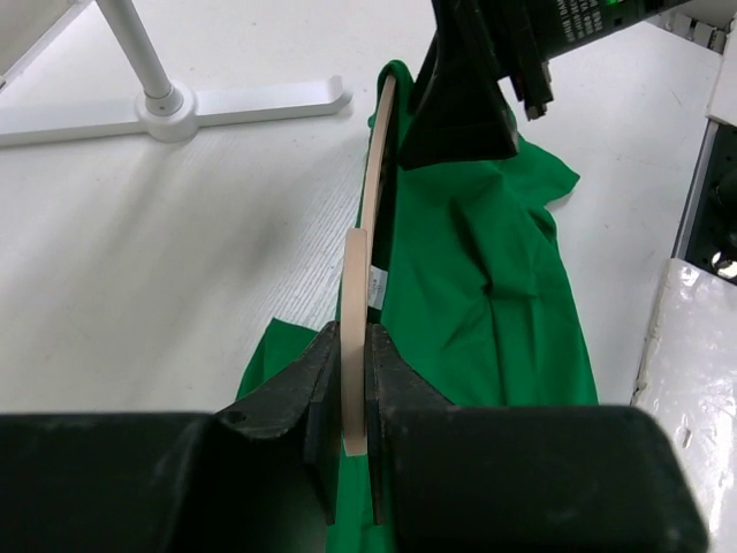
**Between pixel (112, 288) and the t-shirt at pixel (484, 289), what's the distance?**
34.2 centimeters

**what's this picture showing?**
a dark gripper holds a thin wooden piece by a green garment on a white surface, with another dark gripper reaching in from the top right.

**Quick one: how much further out is pixel (303, 46) than pixel (118, 380)?**
13.0 centimeters

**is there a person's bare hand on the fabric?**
no, there isn't

**Tell me the distance between the camera and the t-shirt at pixel (484, 289).**
42.2 centimeters

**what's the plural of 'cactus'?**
cacti or cactuses

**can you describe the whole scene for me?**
a green garment is spread on a white surface, with a flat wooden piece running into it and held between dark jaws at the bottom. another black gripper comes in from the upper right and touches the fabric. a white stand with a pole and a flat foot is at the upper left, and something wrapped in shiny plastic sits at the right edge.

